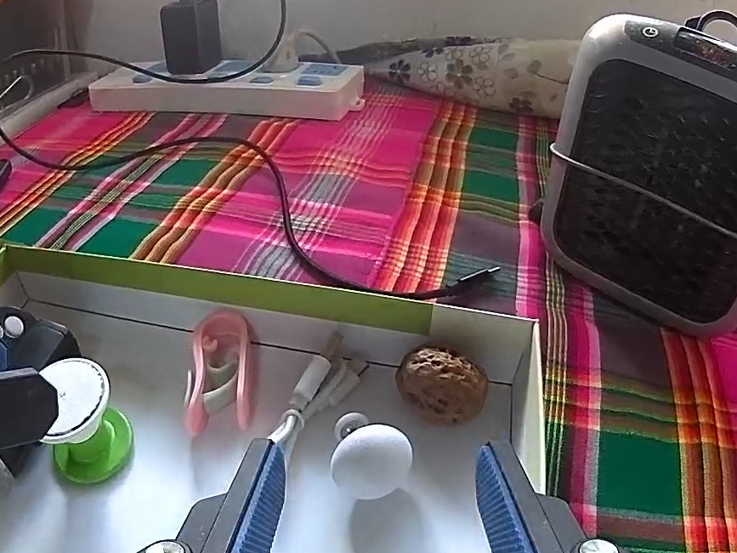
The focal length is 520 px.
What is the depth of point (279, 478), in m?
0.114
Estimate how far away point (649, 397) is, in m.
0.198
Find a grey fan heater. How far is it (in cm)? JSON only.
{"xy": [677, 177], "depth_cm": 18.3}
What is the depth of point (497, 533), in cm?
9.7
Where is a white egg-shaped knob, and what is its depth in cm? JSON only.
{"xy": [373, 459], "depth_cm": 15.2}
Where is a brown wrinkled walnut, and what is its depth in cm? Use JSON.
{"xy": [441, 385], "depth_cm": 16.8}
